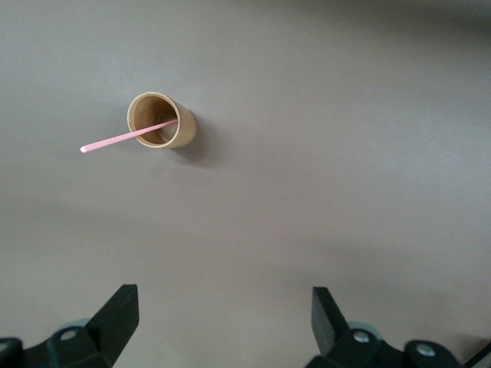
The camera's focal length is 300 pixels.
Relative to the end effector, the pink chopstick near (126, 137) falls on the left.
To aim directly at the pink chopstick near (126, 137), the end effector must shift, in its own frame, up.
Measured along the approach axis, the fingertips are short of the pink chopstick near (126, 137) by 27.8 centimeters.
